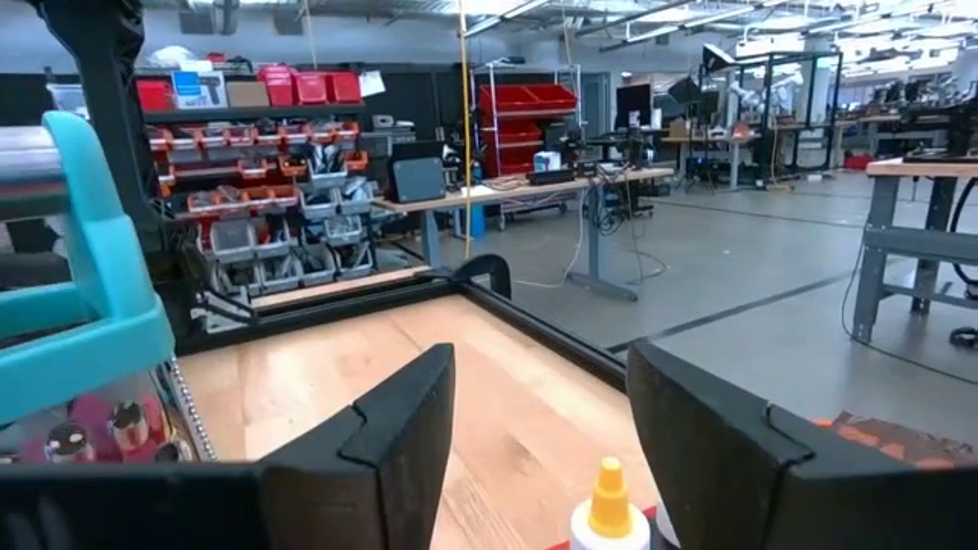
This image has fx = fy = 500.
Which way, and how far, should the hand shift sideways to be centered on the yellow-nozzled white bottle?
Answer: I'd say 2.8 centimetres to the right.
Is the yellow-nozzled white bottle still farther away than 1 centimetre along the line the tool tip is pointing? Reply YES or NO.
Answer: YES
